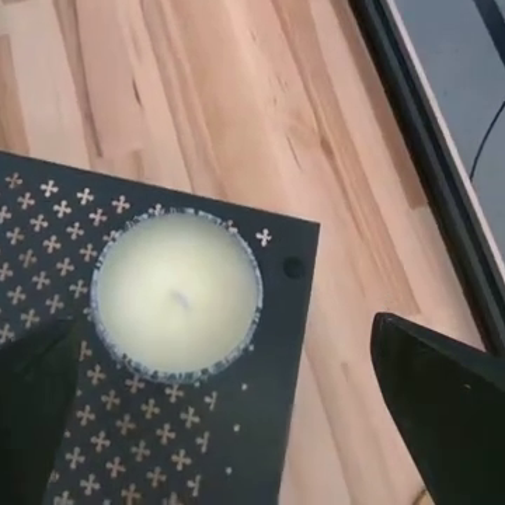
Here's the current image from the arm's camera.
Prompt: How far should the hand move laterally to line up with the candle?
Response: Left 1.4cm.

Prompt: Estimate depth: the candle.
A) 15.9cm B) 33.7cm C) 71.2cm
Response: A

